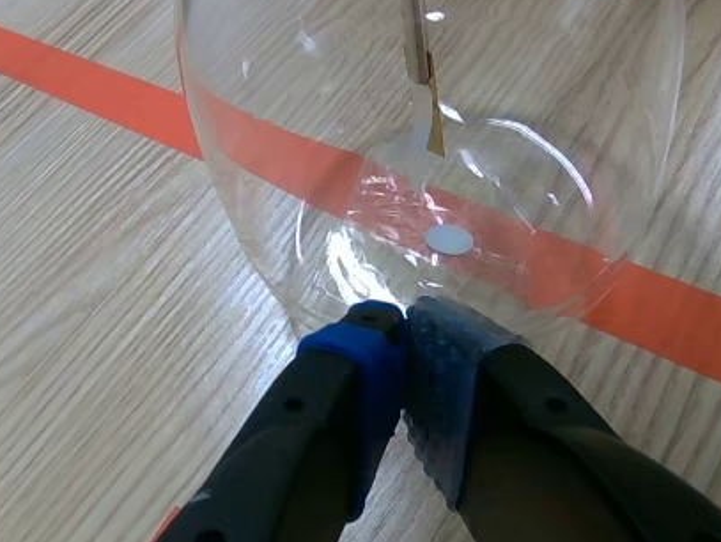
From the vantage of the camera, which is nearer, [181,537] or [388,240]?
[181,537]

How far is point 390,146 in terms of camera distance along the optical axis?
197 mm

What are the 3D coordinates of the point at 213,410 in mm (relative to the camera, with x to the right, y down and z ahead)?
(-35, 33, 162)

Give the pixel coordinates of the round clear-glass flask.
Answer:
(433,92)

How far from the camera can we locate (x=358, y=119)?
0.674 ft

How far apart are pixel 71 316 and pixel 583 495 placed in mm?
152

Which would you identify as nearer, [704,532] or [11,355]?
[704,532]

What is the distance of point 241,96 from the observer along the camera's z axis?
22.2 centimetres

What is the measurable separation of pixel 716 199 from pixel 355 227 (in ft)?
0.287

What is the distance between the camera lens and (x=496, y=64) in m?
0.208

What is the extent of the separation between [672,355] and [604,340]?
1.4cm

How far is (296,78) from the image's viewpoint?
0.730 ft

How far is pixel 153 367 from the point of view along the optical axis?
0.566ft

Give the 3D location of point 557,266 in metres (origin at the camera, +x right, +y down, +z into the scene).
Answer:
(0.046, -0.001, 0.165)

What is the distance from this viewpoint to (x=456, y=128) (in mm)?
196

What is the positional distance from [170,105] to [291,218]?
0.073m

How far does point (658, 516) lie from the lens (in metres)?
0.069
